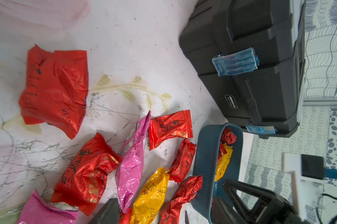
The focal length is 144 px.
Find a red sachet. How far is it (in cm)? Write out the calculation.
Location: (54, 89)
Edge pixels: (49, 124), (62, 50)
Size in the image = sqrt((62 - 49)**2 + (124 - 50)**2) = 75 px
Actual size ~ 7.8 cm
Depth = focal length * actual size / size in the image = 144 * 7.8 / 75 = 15.0 cm
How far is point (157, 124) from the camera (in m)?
0.270
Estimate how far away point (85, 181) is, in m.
0.172
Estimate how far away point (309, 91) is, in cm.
66.1
